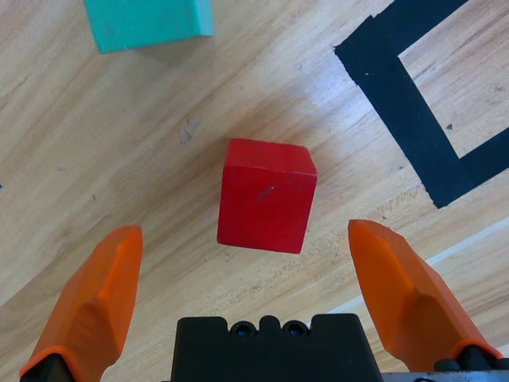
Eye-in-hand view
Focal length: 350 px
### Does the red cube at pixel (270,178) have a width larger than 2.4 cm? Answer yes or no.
yes

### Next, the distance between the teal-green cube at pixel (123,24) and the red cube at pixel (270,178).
Looks like 7.9 cm.

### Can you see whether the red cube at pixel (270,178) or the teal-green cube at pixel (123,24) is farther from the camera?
The farther one is the red cube.

